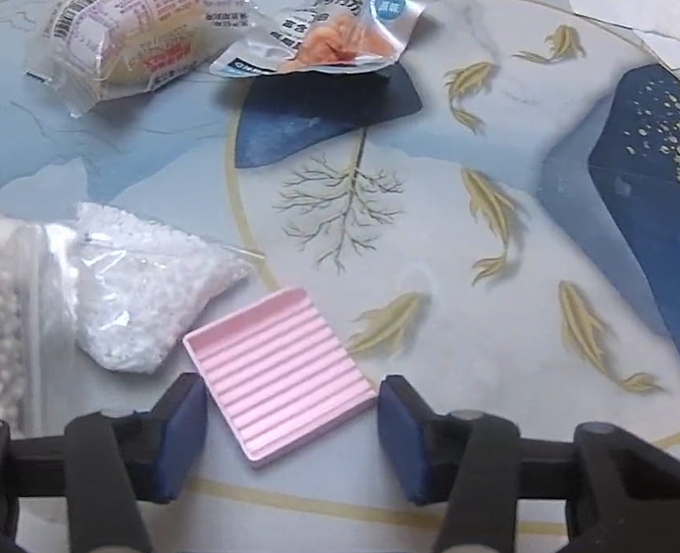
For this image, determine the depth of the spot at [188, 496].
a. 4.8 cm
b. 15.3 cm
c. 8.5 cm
b. 15.3 cm
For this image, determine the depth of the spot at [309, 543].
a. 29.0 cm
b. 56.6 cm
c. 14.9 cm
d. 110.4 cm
c. 14.9 cm
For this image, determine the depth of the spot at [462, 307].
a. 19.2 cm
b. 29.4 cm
a. 19.2 cm
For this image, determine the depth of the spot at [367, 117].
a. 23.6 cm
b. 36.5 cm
a. 23.6 cm
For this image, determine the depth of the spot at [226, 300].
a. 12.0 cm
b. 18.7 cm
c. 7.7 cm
b. 18.7 cm
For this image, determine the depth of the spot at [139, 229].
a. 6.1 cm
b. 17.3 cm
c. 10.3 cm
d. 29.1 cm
b. 17.3 cm
